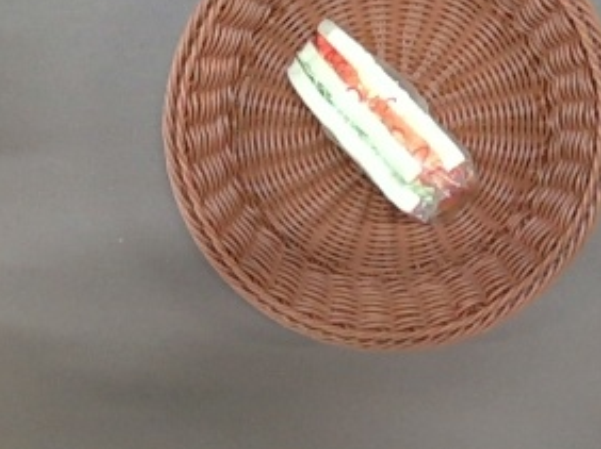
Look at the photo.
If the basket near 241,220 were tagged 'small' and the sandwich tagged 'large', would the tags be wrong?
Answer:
yes
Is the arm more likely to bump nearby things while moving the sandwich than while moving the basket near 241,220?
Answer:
no
